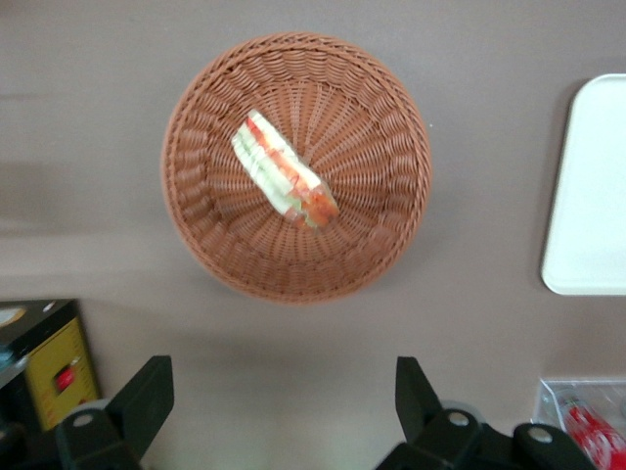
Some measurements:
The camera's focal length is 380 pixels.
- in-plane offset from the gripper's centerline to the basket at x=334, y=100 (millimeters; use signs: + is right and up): (34, 163)
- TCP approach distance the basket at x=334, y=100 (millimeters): 294
